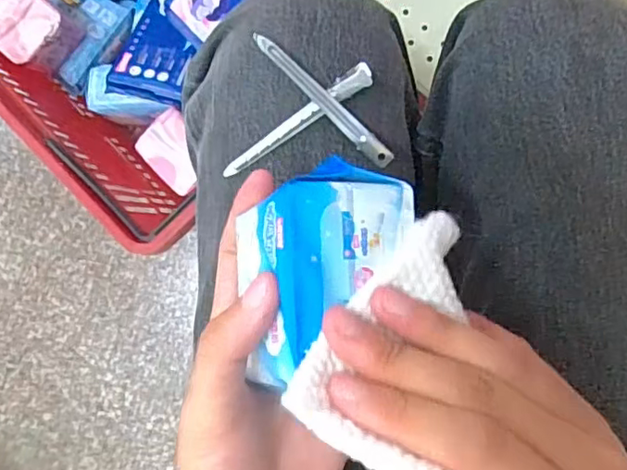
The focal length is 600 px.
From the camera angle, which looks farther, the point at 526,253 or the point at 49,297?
the point at 49,297

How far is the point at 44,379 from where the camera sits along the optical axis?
78.2cm

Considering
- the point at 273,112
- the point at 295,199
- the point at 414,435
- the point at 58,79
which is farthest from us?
the point at 58,79

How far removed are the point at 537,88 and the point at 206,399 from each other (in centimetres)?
21.4

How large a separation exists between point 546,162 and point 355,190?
142mm

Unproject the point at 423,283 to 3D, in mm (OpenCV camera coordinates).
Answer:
(37, 16, 203)

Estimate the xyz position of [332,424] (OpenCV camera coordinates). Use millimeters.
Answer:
(5, 56, 176)

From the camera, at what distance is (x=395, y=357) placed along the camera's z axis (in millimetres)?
183

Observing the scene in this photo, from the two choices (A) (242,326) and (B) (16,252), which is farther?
(B) (16,252)

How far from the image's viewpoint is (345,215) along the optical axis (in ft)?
0.66

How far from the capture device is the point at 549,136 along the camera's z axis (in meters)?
0.30

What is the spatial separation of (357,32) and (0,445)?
0.75 meters

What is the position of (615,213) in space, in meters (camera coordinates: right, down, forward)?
(0.151, -0.011, 0.301)

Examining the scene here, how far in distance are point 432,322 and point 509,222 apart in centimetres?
14.7

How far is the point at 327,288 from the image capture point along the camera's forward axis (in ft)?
0.65

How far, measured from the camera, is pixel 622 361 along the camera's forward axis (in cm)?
32.0

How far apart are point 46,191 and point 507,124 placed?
660 millimetres

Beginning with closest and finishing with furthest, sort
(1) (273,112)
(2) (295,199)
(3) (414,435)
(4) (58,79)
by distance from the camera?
(3) (414,435) → (2) (295,199) → (1) (273,112) → (4) (58,79)

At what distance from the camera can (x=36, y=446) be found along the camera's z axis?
0.78 meters

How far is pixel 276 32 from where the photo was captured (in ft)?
0.97

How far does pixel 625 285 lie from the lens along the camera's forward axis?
0.31 meters

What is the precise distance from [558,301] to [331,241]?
17.6 centimetres

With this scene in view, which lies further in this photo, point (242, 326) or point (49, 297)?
point (49, 297)
